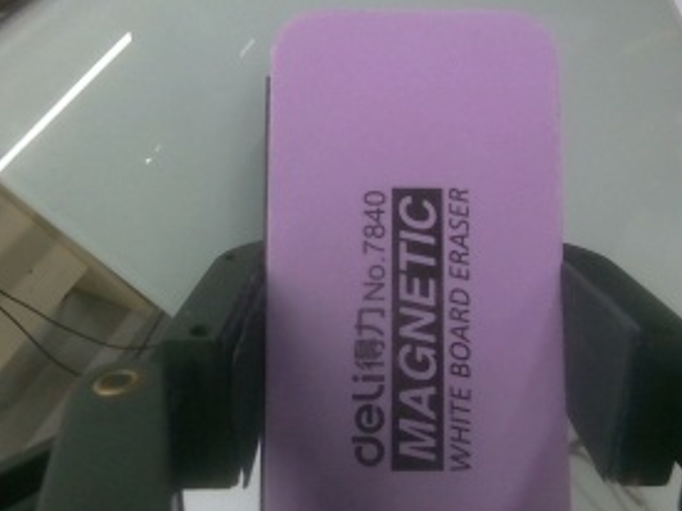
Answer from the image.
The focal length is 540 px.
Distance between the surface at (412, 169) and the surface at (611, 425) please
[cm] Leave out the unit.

4.7

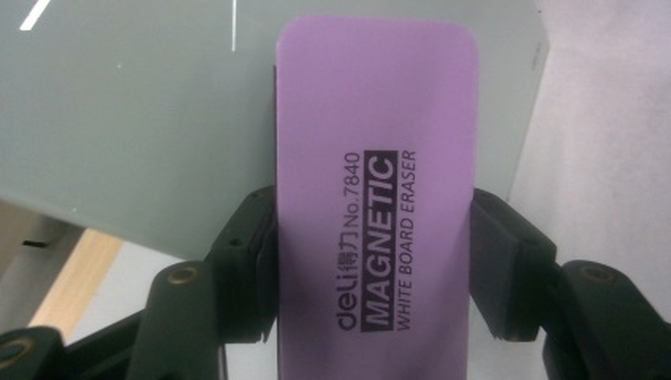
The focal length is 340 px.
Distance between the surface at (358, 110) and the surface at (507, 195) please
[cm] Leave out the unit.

16.2

